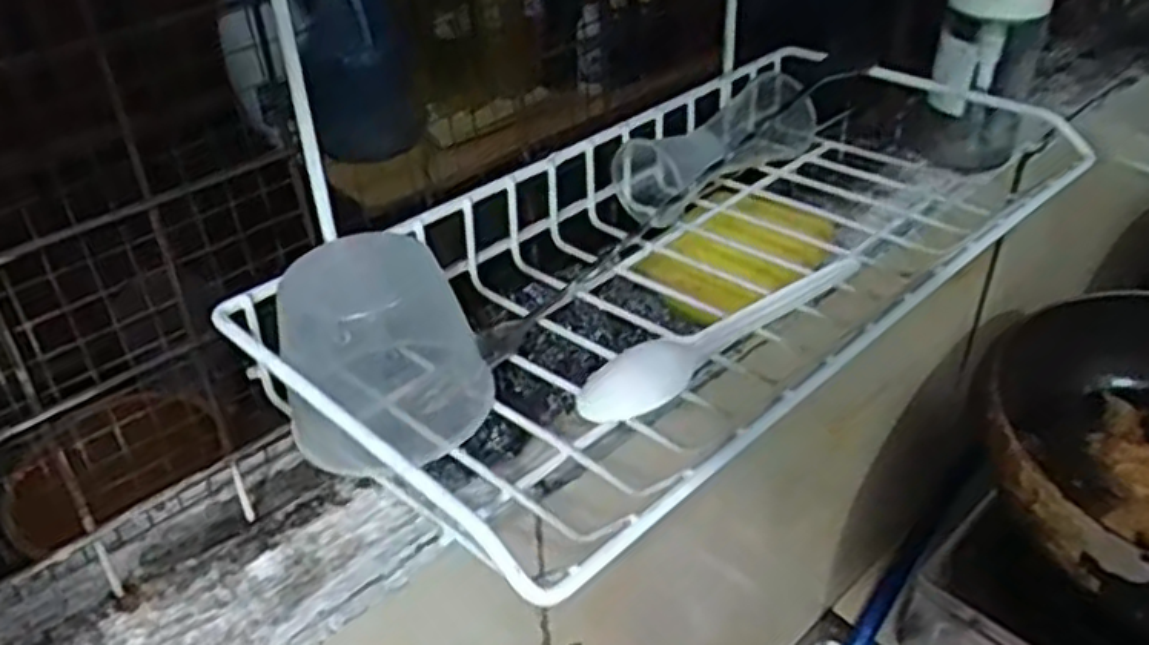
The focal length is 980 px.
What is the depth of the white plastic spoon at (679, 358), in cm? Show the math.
Opposite edges: (575, 408), (859, 265)
True span across the line of sight ≈ 12.2 cm
Apparent span = √((859 − 575)² + (408 − 265)²) = 318 px
Depth = focal length × true span ÷ apparent span = 980 × 12.2 ÷ 318 = 37.6 cm
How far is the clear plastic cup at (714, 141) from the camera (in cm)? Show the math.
Opposite edges: (617, 197), (811, 100)
True span across the line of sight ≈ 11.2 cm
Apparent span = √((811 − 617)² + (197 − 100)²) = 217 px
Depth = focal length × true span ÷ apparent span = 980 × 11.2 ÷ 217 = 50.6 cm
